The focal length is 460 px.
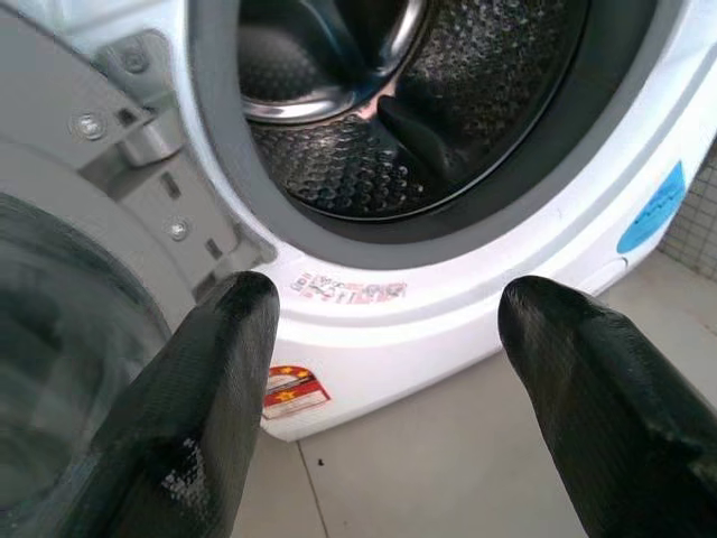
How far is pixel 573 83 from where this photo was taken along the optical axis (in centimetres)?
41.1

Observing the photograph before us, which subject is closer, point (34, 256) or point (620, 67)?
point (34, 256)

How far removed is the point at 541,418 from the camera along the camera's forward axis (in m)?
0.086

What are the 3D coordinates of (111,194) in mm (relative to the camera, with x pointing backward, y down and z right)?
(-227, -37, -125)

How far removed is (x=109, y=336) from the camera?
222mm

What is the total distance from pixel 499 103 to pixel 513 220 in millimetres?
164

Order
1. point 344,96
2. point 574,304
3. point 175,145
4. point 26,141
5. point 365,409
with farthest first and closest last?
point 344,96
point 365,409
point 175,145
point 26,141
point 574,304

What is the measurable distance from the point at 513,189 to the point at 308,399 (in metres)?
0.303

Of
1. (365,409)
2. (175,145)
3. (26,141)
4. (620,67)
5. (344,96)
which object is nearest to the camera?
(26,141)

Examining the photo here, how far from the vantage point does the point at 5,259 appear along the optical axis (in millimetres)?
186

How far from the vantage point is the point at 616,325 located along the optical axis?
70 mm

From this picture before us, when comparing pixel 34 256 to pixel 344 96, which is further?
pixel 344 96

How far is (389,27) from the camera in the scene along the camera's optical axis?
0.707m

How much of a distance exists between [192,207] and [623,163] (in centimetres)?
38.8

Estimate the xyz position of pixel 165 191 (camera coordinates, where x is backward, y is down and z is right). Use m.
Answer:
(-0.247, -0.042, -0.107)

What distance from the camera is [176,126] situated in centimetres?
25.5

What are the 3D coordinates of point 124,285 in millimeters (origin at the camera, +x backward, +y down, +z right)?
(-239, 8, -125)

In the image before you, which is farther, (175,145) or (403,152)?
(403,152)

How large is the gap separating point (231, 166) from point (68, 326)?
13.2 centimetres

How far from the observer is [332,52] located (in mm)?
713

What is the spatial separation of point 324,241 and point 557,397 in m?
0.298

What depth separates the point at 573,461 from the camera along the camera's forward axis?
7.3 cm

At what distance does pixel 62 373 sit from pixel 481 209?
1.185 ft
